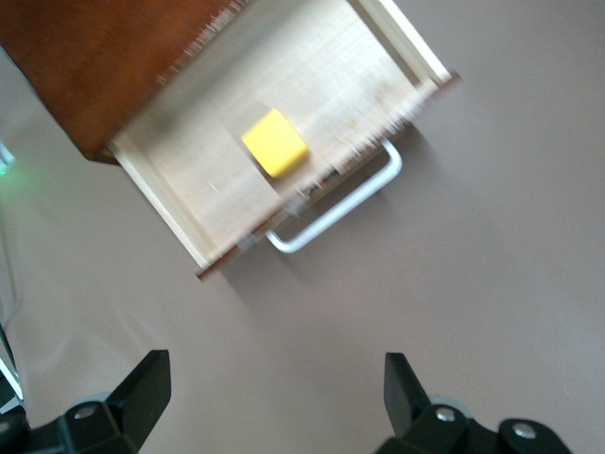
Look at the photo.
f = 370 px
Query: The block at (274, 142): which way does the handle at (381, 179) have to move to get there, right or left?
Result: Left.
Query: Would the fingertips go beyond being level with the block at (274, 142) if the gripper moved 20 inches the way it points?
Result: Yes.
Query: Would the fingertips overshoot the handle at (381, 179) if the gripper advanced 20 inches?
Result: Yes.
